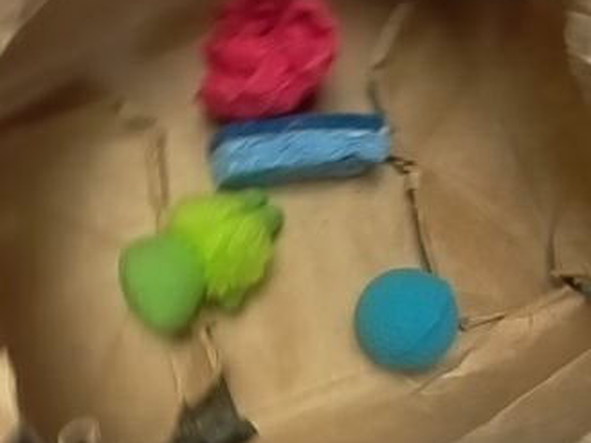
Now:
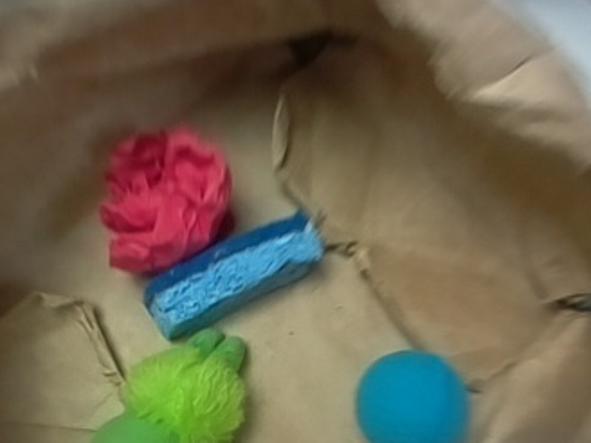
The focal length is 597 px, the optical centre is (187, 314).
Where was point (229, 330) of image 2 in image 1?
[273, 198]
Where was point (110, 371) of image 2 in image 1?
[155, 196]
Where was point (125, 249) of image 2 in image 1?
[214, 87]
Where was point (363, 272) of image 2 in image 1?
[409, 191]
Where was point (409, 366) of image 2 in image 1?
[415, 286]
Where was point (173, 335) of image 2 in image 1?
[224, 184]
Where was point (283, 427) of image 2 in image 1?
[289, 299]
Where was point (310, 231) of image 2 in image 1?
[383, 135]
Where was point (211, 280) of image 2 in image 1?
[280, 145]
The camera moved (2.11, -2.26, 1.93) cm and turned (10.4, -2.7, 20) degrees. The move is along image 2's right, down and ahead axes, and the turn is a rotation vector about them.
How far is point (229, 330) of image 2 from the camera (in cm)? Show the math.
Same point in image 1: (273, 198)
Lens distortion: small
Without the rotation = (273, 198) rotated by (-10.4, 2.7, -20) degrees = (273, 279)
Parallax in y = 279 - 330 = -51 px
Pixels from centre = 279 - 314 = -35 px
Depth = (focal length × move down - pixels from centre × move ahead) / parallax = (597 × (-2.26) - (-35) × 1.93) / (-51) = (-1349.22 - (-67.55)) / (-51) = -1281.67 / (-51) = 25.1 cm
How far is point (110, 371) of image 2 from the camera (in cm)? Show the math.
Same point in image 1: (155, 196)
Lens distortion: small
Without the rotation = (155, 196) rotated by (-10.4, 2.7, -20) degrees = (164, 317)
Parallax in x = 164 - 110 = 54 px
Pixels from centre = 164 - 187 = -23 px
Depth = (focal length × move right - pixels from centre × move ahead) / parallax = (597 × 2.11 - (-23) × 1.93) / 54 = (1259.67 - (-44.39)) / 54 = 1304.06 / 54 = 24.1 cm
